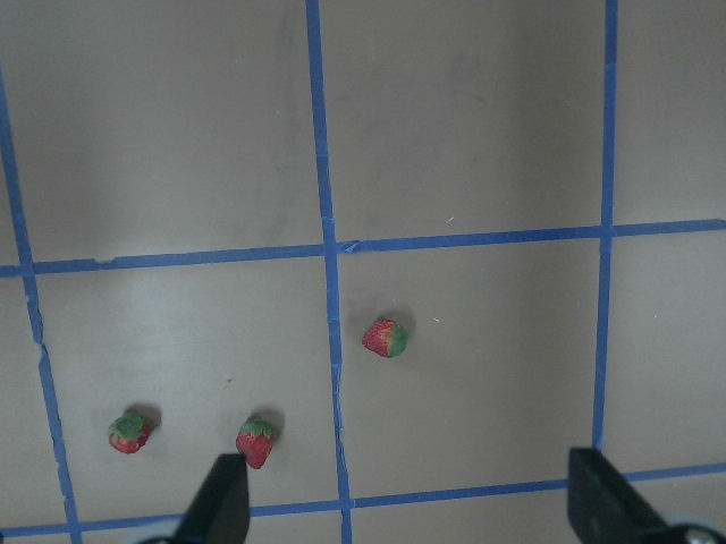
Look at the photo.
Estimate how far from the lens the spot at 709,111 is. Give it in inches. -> That's 16.7 inches.
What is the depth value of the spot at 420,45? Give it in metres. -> Close to 0.399 metres.
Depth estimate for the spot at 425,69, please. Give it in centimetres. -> About 40.3 centimetres.
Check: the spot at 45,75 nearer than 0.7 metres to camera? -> yep
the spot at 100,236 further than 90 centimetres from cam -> nope
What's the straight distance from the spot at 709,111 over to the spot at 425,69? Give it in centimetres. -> Just about 23.4 centimetres.
